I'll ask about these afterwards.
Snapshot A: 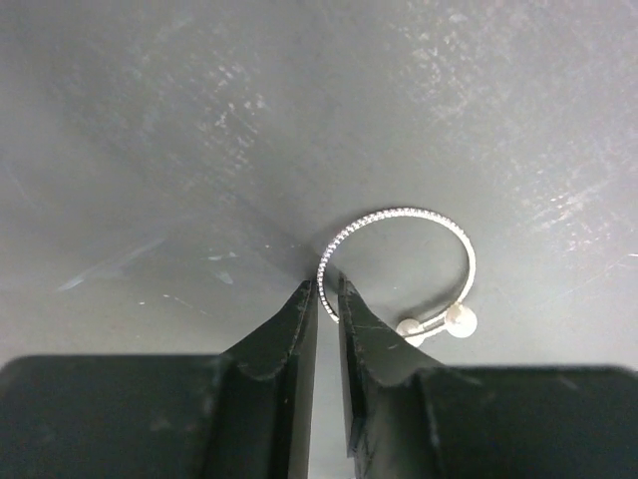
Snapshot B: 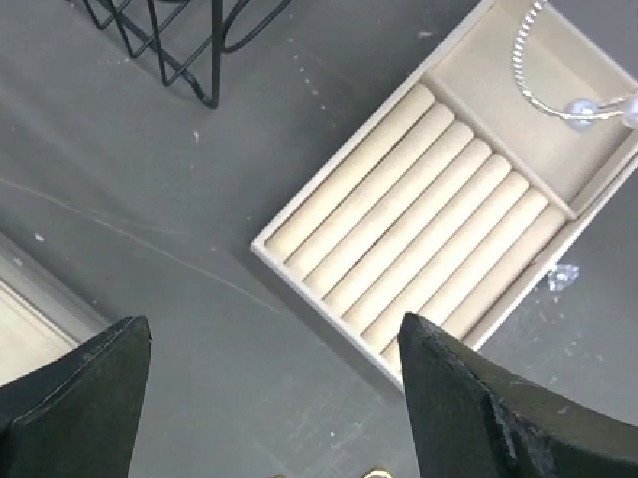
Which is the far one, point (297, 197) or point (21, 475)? point (297, 197)
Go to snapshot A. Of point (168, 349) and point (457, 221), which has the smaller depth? point (457, 221)
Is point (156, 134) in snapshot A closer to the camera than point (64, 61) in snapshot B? yep
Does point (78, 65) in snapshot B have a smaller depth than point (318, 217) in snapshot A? nope
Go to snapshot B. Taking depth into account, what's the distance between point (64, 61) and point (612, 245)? 36.2 centimetres
